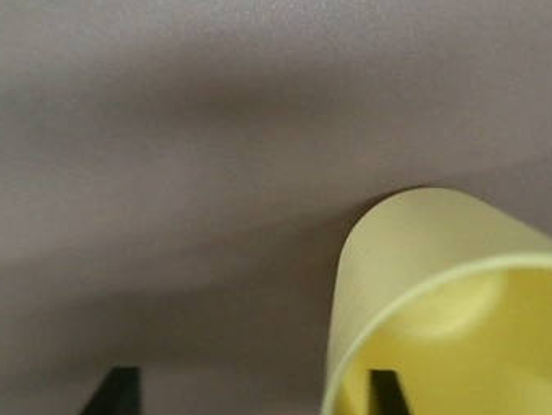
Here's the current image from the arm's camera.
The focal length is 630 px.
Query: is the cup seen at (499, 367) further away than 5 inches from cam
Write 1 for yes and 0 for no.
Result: 1
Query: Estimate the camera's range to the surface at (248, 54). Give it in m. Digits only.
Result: 0.190
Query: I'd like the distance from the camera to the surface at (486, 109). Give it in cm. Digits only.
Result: 19.7
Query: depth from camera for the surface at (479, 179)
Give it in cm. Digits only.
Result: 20.5
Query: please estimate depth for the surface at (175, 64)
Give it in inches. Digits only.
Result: 7.5
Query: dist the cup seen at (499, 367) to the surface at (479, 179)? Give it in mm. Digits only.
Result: 59
